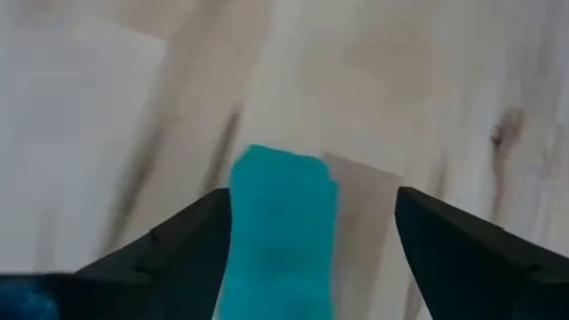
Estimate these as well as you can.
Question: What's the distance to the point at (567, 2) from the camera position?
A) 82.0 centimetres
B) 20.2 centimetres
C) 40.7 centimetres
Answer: B) 20.2 centimetres

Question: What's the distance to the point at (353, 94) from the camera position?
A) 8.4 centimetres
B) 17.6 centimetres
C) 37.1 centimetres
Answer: B) 17.6 centimetres

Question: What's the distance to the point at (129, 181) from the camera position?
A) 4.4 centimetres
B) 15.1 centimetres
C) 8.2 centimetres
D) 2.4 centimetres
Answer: B) 15.1 centimetres

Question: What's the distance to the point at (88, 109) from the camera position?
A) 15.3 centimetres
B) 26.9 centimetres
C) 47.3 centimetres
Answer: A) 15.3 centimetres

